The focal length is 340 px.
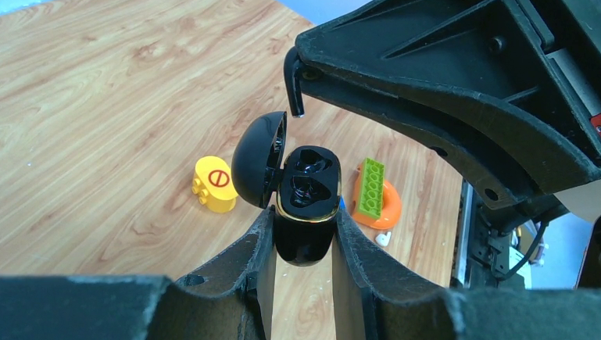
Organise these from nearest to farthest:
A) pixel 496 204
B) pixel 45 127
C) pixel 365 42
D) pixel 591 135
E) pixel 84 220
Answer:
1. pixel 591 135
2. pixel 365 42
3. pixel 496 204
4. pixel 84 220
5. pixel 45 127

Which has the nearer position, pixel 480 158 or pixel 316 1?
pixel 480 158

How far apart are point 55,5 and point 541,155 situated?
2.084 feet

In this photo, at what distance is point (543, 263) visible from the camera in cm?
55.6

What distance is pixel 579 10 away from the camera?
120mm

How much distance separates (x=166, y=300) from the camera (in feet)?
0.108

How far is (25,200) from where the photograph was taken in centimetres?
33.5

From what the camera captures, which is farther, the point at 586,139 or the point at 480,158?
the point at 480,158

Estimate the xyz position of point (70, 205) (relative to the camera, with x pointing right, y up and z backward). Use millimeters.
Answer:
(-234, -36, -347)

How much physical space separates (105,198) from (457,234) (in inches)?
19.71

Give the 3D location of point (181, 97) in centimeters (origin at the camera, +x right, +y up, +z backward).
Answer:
(-16.9, 10.4, -48.7)

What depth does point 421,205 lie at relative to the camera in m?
0.536

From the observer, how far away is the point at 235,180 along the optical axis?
0.357 feet

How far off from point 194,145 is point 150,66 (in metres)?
0.156

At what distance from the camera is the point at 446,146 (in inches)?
6.21

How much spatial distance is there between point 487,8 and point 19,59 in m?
0.522

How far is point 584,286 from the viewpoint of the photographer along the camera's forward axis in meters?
0.137

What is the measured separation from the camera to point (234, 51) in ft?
1.943

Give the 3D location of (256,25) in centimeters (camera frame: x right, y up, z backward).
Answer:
(-8.5, 28.3, -66.6)

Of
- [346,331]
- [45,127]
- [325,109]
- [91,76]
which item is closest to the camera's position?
[346,331]

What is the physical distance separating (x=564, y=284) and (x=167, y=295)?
2.329 ft

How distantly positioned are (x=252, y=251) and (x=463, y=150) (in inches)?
4.31

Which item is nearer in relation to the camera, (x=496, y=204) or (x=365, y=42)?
(x=365, y=42)
